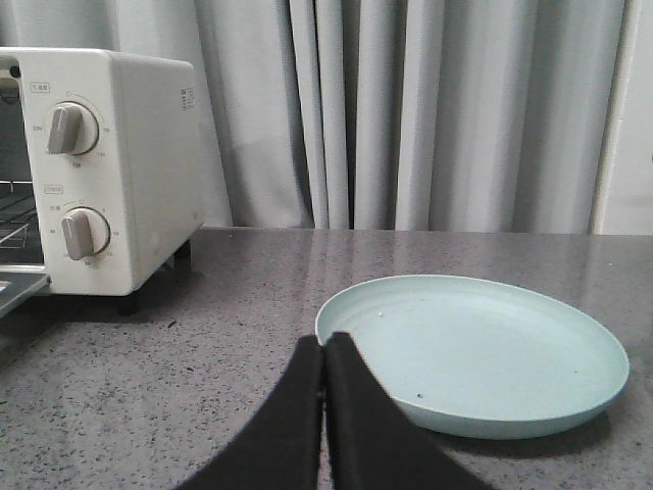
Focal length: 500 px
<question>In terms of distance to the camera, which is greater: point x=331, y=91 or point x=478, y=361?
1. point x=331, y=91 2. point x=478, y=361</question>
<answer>1</answer>
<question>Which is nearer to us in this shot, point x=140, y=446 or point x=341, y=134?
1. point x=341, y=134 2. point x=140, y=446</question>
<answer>2</answer>
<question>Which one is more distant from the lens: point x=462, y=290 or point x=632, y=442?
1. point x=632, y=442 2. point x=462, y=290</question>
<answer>2</answer>
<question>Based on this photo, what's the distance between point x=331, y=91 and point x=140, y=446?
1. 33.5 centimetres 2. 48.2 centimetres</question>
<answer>2</answer>
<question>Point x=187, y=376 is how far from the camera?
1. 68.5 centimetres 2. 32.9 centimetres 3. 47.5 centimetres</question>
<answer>2</answer>
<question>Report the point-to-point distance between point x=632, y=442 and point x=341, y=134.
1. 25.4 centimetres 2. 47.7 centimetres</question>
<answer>2</answer>
